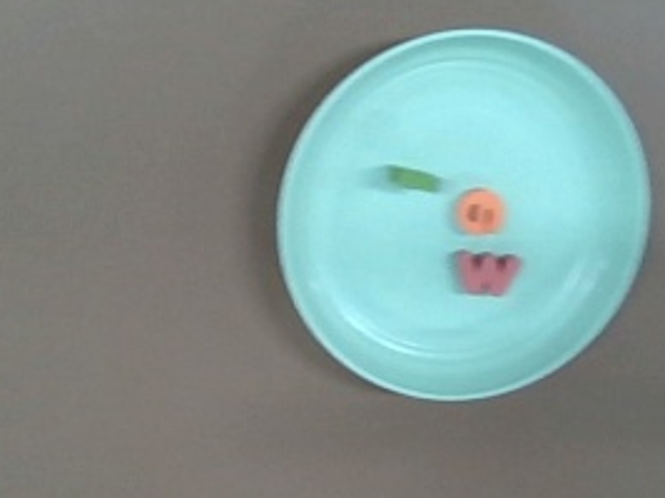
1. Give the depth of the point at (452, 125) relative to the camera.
0.518 meters.
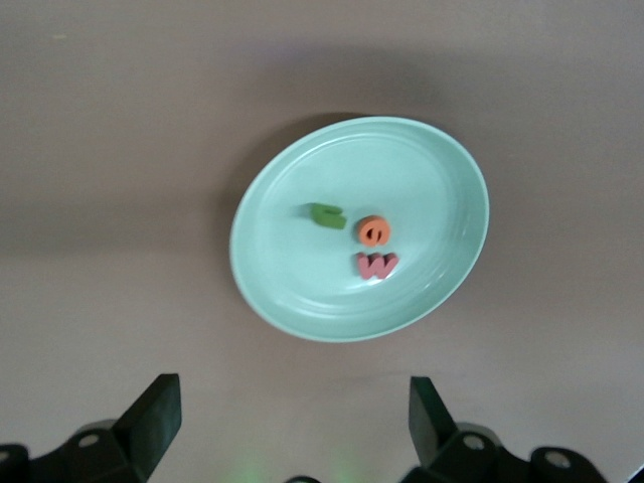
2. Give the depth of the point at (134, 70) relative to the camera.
0.226 meters.
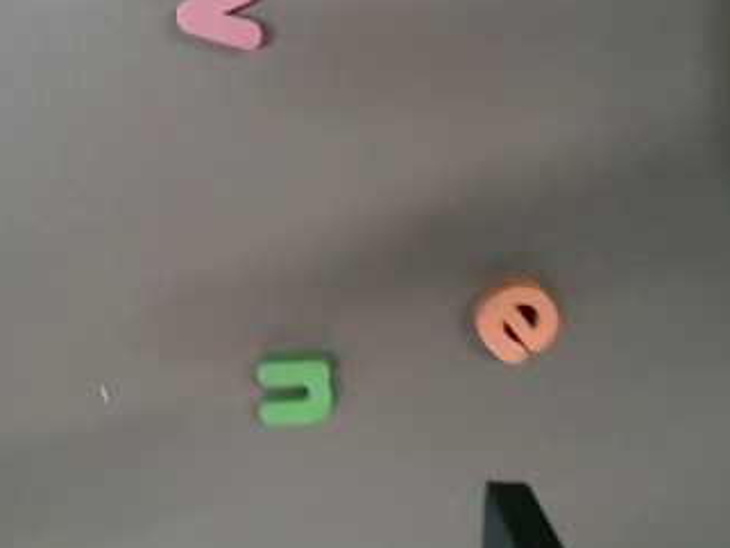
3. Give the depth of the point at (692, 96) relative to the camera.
0.274 meters.
